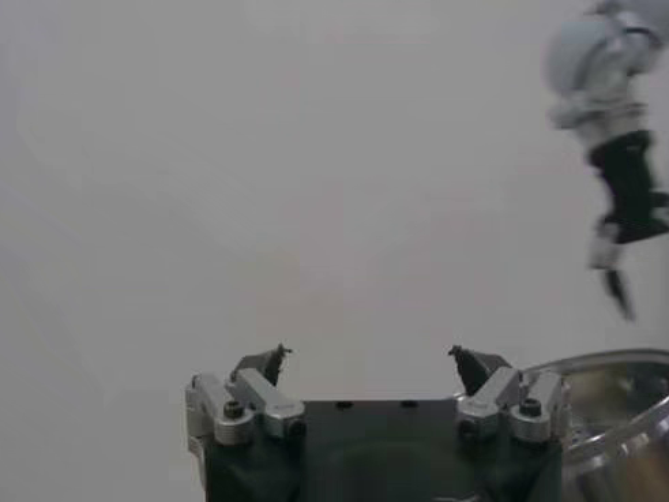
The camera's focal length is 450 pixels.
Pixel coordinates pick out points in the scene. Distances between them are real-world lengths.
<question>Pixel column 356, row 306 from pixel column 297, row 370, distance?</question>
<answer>13.7 cm</answer>
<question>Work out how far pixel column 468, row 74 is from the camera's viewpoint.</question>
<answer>84.8 cm</answer>
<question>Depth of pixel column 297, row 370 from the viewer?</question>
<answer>69.6 cm</answer>
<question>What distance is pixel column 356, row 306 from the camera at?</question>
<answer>73.1 cm</answer>
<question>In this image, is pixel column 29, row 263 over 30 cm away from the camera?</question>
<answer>yep</answer>
